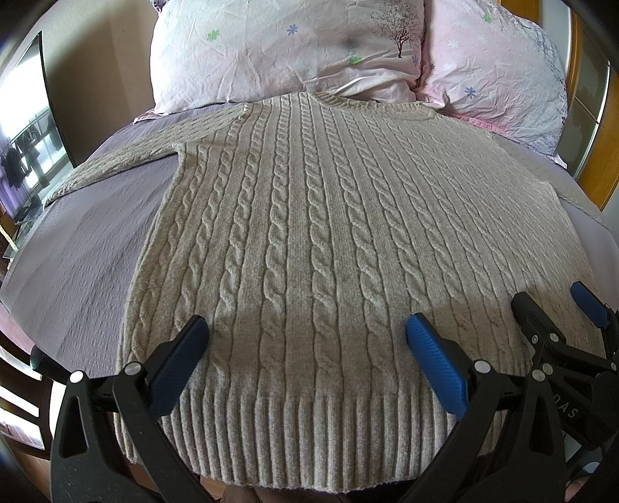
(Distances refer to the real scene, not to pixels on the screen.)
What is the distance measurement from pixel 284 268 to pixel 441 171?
0.192 meters

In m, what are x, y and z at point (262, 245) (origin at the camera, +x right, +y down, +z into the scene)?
(-0.030, -0.005, 0.149)

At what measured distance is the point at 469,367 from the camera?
6.3cm

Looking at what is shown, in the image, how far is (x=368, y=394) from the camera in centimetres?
9.4

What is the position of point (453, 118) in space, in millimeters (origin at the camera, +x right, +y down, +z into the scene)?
(273, -254, 337)

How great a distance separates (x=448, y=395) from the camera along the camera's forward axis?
6.2 cm

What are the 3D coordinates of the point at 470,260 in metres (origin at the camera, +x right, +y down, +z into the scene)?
(0.111, 0.005, 0.138)

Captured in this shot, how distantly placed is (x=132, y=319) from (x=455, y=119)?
534 mm

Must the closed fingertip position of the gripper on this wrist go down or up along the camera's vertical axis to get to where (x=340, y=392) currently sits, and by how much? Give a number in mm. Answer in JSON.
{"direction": "down", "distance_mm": 30}

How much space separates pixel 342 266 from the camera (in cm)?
13.8

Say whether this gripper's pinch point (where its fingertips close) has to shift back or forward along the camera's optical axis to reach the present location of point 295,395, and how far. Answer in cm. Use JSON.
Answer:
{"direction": "back", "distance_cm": 3.6}

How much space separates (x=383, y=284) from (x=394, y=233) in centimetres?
4.2

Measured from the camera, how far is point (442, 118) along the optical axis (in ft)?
1.084

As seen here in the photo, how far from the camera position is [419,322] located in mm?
99

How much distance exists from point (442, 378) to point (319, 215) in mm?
128

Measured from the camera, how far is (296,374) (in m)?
0.101

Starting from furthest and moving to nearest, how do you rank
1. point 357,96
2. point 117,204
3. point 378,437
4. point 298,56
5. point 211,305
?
1. point 357,96
2. point 298,56
3. point 117,204
4. point 211,305
5. point 378,437

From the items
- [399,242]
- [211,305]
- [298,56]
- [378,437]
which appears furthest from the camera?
[298,56]

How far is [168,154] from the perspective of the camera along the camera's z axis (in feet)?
0.836

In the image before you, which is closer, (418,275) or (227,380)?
(227,380)

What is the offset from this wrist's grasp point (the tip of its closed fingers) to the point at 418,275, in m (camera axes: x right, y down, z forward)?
(0.065, -0.021, 0.001)

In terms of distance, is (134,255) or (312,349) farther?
(134,255)

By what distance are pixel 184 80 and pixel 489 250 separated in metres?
0.532

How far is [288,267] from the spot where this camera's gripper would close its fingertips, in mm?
30

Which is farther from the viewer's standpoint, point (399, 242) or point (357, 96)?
point (357, 96)

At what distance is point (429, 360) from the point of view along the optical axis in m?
0.083

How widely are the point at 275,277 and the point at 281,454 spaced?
96mm
